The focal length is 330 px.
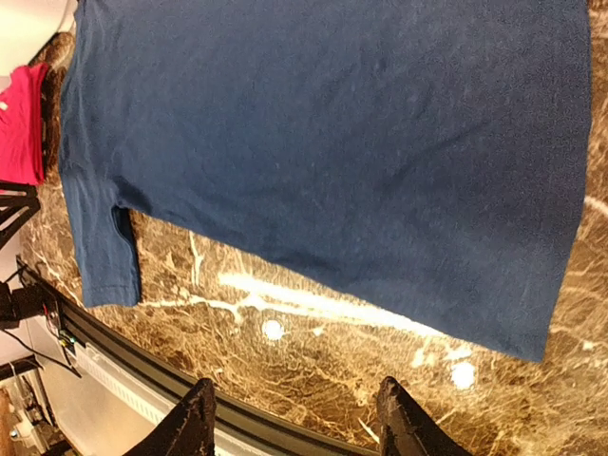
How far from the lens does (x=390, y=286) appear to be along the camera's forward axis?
205mm

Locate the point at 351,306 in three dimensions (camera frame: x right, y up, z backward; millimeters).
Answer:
(40, -55, -222)

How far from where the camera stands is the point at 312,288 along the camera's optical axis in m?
0.235

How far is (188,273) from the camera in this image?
0.292 meters

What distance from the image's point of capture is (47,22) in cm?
34.5

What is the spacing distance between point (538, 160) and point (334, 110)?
13.7 cm

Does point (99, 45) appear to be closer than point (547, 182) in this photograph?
No

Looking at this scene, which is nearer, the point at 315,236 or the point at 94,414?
the point at 315,236

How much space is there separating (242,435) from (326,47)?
36.3cm

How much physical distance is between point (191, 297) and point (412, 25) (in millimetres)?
292

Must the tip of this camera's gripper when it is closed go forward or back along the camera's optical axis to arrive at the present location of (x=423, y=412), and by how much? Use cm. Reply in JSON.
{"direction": "back", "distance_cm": 2.4}

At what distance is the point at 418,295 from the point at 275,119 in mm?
160

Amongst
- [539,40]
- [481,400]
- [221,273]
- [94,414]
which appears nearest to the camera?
[539,40]

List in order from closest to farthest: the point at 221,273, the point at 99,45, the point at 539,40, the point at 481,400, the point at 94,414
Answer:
the point at 539,40, the point at 481,400, the point at 221,273, the point at 99,45, the point at 94,414

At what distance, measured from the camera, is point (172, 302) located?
1.013ft

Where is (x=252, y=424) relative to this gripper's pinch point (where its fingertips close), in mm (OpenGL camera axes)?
(-43, -142, -187)

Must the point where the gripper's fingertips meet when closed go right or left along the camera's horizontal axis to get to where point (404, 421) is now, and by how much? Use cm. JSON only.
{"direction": "right", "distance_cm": 2.6}

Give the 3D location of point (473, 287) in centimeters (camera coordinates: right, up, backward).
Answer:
(11.2, -3.7, -18.2)

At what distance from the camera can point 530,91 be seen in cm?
15.0

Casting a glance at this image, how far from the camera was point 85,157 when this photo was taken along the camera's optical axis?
36.1cm

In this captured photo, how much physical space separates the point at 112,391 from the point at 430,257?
1.621 ft

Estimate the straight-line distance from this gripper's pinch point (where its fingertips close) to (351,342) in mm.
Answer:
141

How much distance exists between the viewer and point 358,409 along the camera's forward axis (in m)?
0.228

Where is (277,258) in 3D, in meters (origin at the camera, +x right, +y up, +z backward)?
(-0.013, -0.023, -0.242)

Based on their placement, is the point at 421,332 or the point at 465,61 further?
the point at 421,332

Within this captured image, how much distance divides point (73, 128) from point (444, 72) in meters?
0.460

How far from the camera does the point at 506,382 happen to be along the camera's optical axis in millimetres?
174
